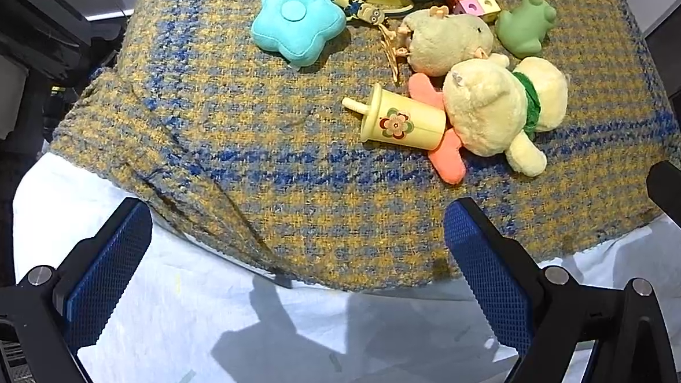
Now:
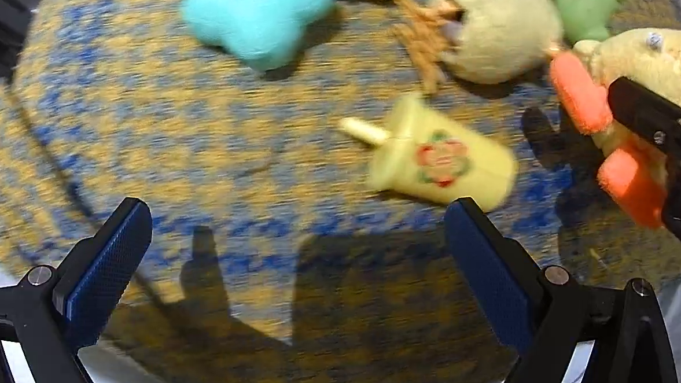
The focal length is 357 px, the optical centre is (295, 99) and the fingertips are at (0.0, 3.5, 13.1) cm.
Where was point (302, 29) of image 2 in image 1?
[325, 42]
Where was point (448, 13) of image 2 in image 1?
[407, 33]
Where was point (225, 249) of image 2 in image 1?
[275, 169]
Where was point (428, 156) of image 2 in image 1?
[386, 123]
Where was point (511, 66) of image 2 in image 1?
[442, 64]
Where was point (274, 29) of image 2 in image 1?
[307, 42]
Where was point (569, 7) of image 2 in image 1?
[508, 27]
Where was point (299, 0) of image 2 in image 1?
[324, 25]
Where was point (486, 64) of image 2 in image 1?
[427, 63]
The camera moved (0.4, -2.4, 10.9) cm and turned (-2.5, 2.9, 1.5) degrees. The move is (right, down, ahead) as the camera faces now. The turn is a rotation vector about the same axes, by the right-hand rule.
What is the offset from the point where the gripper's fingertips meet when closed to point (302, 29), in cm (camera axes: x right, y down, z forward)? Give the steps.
Same point in image 1: (325, 42)
Lens distortion: small
Corrected for the turn = (325, 42) rotated by (2.5, -2.9, -1.5) degrees = (305, 26)
Shift in x = 305 - 302 = 3 px, too small to triangulate
Depth by eye ~ 16.3 cm
Right of the camera = (x - centre x) * depth / focal length = (302 - 295) * 16.3 / 357 = 0.3 cm
Down from the camera = (y - centre y) * depth / focal length = (29 - 99) * 16.3 / 357 = -3.2 cm
Offset = (right, down, depth) - fingertips = (0.3, -3.2, 16.3) - (0.0, 3.5, 13.1) = (0.3, -6.7, 3.2) cm
Is that point where the fingertips would close? no
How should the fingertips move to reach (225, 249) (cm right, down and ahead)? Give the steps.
Same point in image 1: (275, 169)
Lens distortion: too large to triangulate
Depth by eye ~ 13.8 cm
Right of the camera ~ -2.9 cm
Down from the camera ~ 6.3 cm
Offset = (right, down, depth) - fingertips = (-2.9, 6.3, 13.8) - (0.0, 3.5, 13.1) = (-2.9, 2.8, 0.7) cm
Is that point where the fingertips would close? no
